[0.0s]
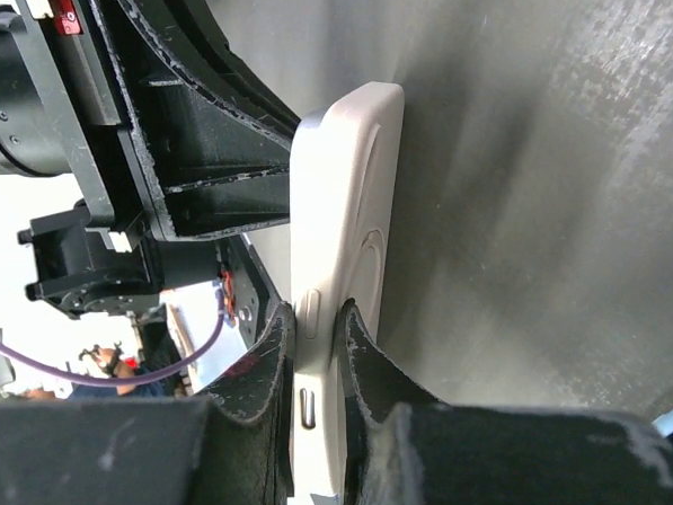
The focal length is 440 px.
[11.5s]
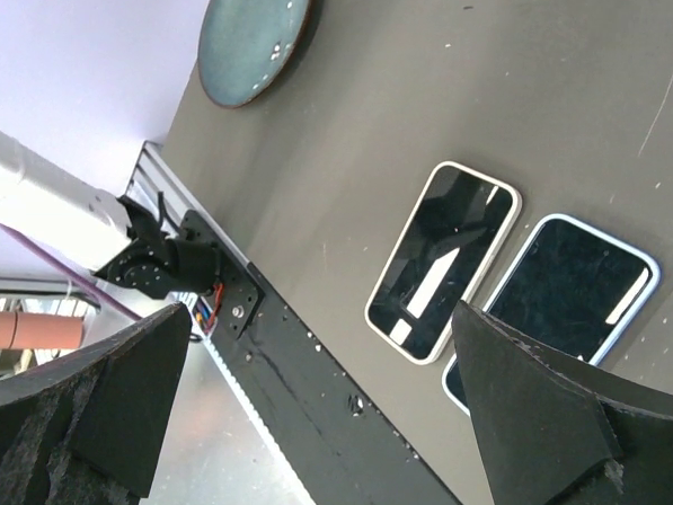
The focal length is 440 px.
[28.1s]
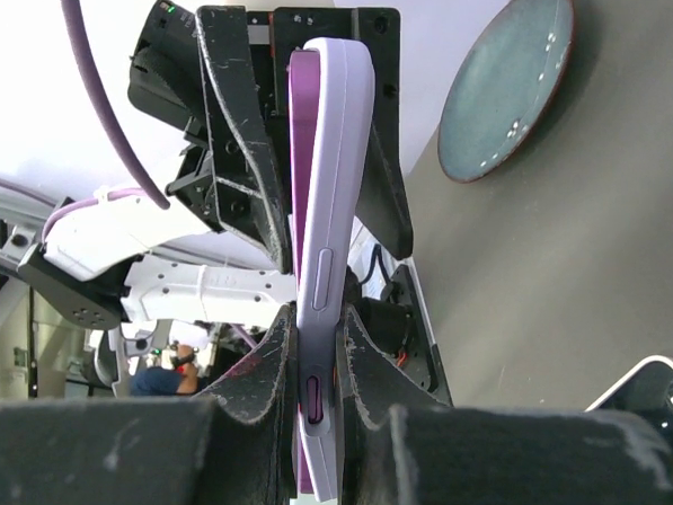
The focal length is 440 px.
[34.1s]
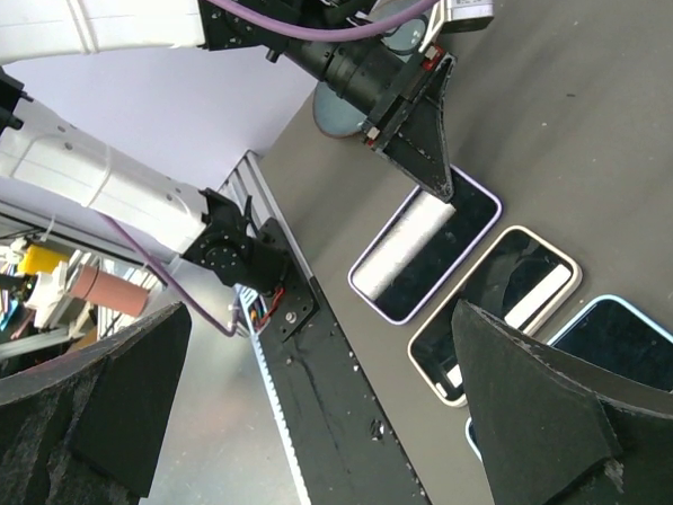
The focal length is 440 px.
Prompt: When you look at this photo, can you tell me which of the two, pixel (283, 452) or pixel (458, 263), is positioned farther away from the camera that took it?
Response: pixel (283, 452)

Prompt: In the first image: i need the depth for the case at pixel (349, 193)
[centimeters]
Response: 11.3

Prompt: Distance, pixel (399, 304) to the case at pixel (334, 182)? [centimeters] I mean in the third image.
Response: 48.3

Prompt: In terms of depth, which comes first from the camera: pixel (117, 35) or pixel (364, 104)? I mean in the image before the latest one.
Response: pixel (364, 104)

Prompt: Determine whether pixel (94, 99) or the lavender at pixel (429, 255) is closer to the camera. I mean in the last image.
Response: lavender at pixel (429, 255)

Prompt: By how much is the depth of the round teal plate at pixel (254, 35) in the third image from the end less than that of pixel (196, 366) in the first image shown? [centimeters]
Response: 21.4

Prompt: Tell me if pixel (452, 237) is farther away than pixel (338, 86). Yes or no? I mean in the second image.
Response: no

